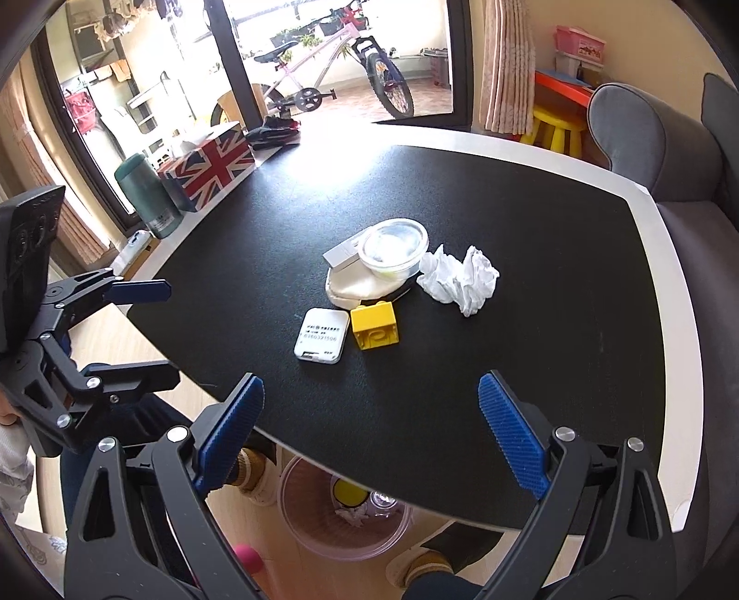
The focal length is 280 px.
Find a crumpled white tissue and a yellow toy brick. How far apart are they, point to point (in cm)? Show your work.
Crumpled white tissue: at (460, 277), depth ~ 19.7 cm
Yellow toy brick: at (375, 327), depth ~ 20.0 cm
Gap across the image ~ 7.0 cm
Depth gap = 20.0 - 19.7 = 0.3 cm
Total distance = sqrt(gap across the image**2 + depth gap**2) = sqrt(7.0**2 + 0.3**2) = 7.0 cm
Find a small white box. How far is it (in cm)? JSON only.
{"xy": [342, 253], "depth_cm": 25.5}
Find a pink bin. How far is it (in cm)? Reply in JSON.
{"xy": [347, 513], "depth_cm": 47.5}
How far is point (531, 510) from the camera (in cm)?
13.0
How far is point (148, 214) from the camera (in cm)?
35.4
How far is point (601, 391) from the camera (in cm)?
16.4
